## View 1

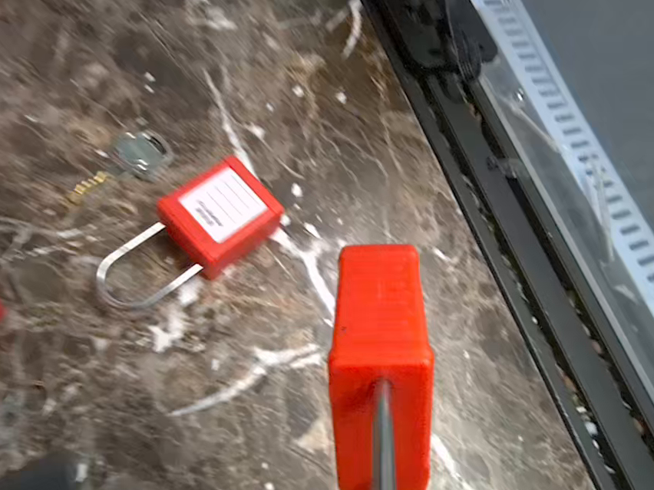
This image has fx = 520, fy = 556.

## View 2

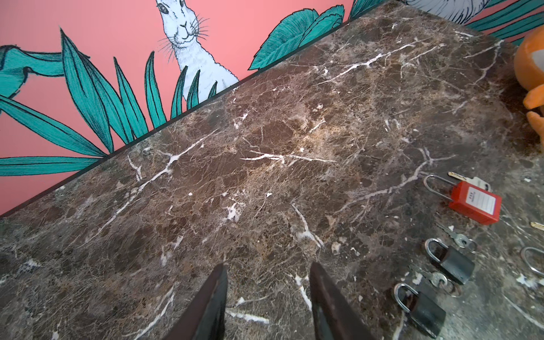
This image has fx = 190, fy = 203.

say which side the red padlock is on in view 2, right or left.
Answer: right
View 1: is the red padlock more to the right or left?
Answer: left
